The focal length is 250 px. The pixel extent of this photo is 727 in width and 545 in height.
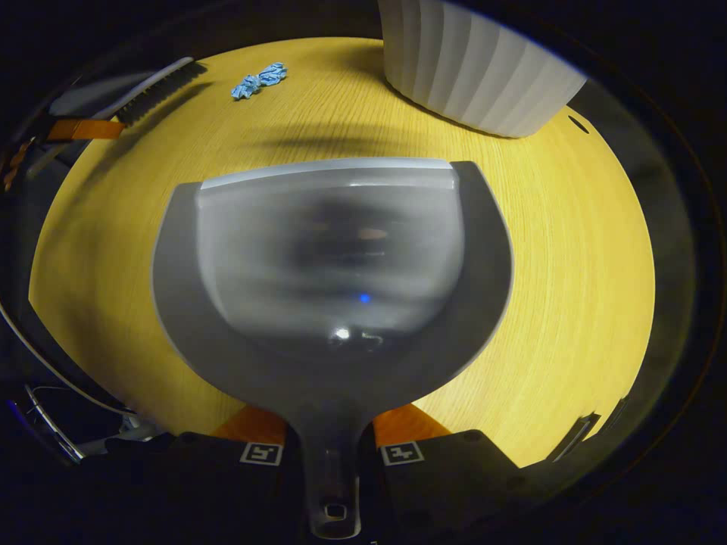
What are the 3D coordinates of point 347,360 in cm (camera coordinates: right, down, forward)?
(-0.8, 5.9, 13.3)

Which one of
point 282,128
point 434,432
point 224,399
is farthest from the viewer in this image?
point 282,128

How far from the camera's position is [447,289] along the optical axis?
145 millimetres

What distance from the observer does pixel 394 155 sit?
16.1cm

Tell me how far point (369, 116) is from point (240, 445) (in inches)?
10.17

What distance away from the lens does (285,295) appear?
0.139 metres

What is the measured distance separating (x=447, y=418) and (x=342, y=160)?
8.13 inches

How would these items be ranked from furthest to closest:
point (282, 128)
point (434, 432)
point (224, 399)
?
point (282, 128) → point (224, 399) → point (434, 432)

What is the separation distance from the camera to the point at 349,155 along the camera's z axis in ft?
0.524

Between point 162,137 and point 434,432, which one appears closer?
point 434,432

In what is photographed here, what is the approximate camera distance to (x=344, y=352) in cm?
13.5

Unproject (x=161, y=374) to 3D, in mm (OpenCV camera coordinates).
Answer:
(-148, 88, 118)

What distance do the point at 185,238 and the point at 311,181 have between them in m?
0.096

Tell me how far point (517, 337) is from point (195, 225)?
0.245 meters

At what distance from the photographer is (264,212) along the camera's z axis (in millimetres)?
145

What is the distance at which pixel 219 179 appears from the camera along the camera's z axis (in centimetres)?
14.2

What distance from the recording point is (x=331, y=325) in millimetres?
137

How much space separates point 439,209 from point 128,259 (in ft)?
0.834

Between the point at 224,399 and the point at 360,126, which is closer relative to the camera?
the point at 224,399

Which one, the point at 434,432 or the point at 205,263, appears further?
the point at 205,263

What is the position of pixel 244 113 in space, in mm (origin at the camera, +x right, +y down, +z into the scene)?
(-108, -184, 169)

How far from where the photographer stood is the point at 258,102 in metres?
0.173

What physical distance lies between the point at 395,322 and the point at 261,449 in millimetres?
105
